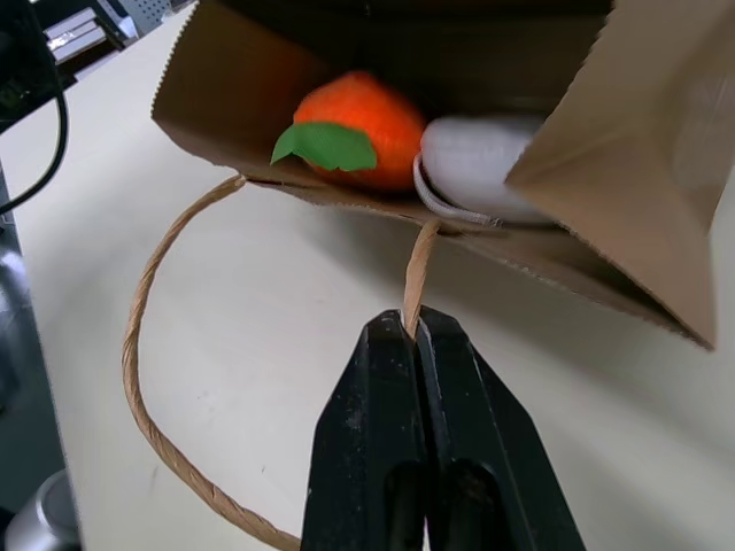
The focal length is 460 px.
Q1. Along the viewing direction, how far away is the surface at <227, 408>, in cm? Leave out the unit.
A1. 22.9

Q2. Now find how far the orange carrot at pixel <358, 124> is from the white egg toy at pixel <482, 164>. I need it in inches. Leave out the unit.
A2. 2.4

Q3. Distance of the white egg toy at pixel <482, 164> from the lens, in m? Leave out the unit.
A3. 0.168

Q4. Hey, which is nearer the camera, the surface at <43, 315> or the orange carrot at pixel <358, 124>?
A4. orange carrot at pixel <358, 124>

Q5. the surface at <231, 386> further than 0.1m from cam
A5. Yep.

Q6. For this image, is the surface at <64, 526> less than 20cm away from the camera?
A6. Nope.

